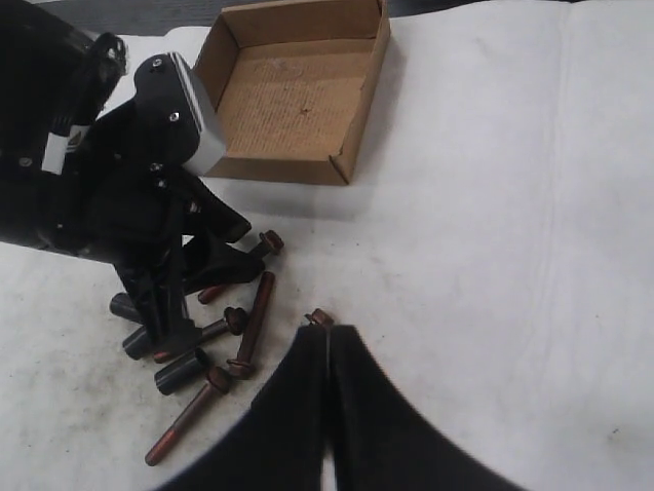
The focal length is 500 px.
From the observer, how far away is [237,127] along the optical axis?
0.439 metres

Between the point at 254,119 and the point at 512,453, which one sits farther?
the point at 254,119

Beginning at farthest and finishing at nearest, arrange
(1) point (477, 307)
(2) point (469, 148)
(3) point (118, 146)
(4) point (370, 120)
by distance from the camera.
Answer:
(4) point (370, 120), (2) point (469, 148), (1) point (477, 307), (3) point (118, 146)

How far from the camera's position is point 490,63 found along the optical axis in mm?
379

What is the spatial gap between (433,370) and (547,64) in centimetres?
23.4

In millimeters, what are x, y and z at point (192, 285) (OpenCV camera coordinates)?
(-85, 25, 318)

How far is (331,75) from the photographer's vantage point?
0.426m

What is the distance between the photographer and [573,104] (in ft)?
1.125

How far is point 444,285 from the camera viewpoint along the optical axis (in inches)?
12.77

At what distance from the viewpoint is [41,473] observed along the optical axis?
369 mm

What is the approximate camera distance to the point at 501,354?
0.973ft

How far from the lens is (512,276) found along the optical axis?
31.2cm

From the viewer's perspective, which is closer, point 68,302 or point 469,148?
point 469,148

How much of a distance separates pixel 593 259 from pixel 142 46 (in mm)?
484

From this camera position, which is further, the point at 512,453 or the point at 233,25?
the point at 233,25

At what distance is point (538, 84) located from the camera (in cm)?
35.8

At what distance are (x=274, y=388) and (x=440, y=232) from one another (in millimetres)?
267

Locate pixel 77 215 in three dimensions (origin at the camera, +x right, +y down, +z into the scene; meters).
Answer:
(-0.115, -0.014, 0.233)

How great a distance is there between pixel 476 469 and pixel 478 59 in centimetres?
37.5

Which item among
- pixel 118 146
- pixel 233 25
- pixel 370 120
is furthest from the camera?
pixel 233 25

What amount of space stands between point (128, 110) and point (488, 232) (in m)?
0.226

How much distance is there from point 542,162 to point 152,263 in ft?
0.833

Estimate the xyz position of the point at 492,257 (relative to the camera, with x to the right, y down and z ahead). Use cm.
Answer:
(10.5, 0.7, 32.1)
